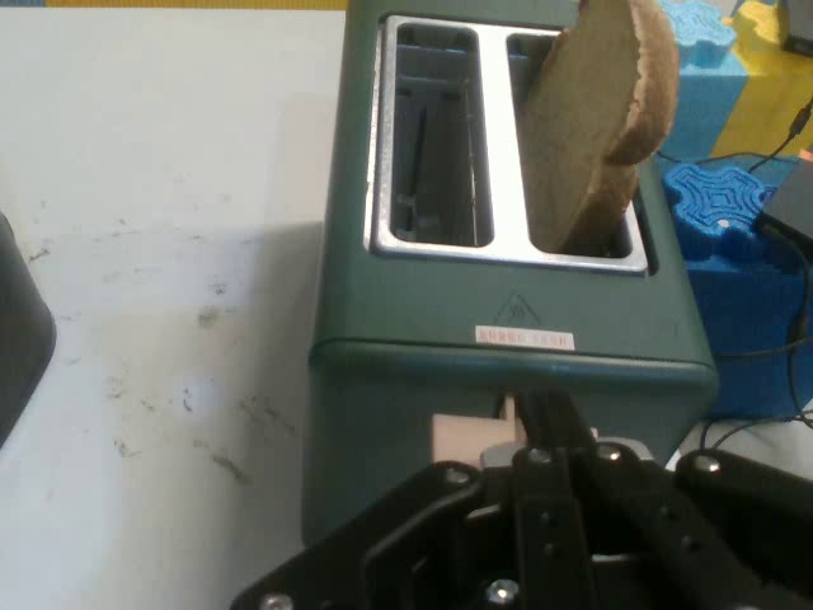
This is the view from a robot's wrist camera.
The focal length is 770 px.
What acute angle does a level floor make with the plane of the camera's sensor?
Roughly 41 degrees
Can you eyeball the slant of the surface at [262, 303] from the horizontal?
Roughly 0 degrees
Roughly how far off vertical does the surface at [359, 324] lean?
Roughly 85 degrees
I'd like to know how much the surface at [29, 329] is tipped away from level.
Roughly 86 degrees
